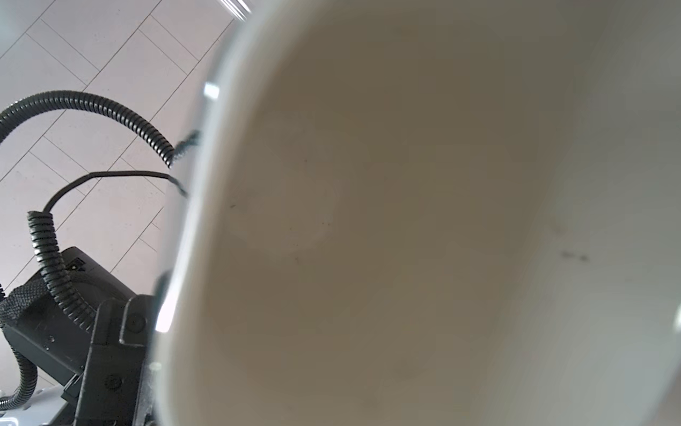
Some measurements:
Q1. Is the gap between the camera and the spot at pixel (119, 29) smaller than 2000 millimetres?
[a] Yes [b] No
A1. a

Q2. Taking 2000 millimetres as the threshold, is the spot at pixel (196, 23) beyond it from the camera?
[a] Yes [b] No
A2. b

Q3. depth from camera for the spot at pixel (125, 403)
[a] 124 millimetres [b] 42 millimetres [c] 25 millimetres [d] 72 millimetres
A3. a

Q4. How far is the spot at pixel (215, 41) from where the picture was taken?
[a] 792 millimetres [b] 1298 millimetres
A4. a

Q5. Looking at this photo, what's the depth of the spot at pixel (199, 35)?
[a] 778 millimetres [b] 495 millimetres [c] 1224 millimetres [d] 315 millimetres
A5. a

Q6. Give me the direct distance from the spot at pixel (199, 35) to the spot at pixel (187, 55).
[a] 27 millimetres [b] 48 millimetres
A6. b

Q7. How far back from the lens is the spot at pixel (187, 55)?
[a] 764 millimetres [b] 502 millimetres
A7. a

